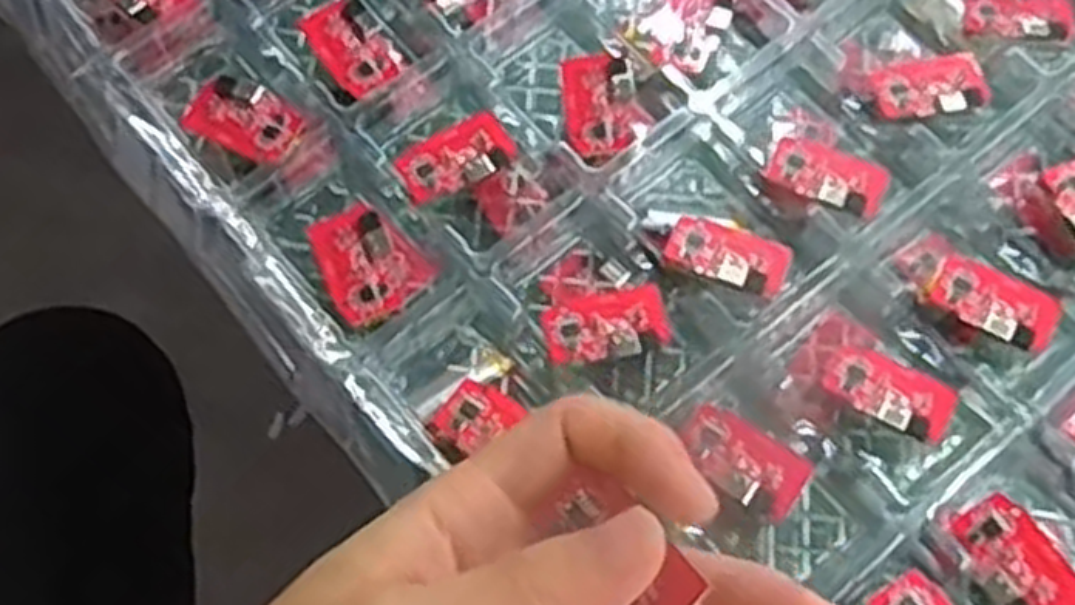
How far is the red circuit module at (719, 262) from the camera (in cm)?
34.5
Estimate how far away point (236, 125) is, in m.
0.358
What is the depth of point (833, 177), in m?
0.353
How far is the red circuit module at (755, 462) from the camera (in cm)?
32.1
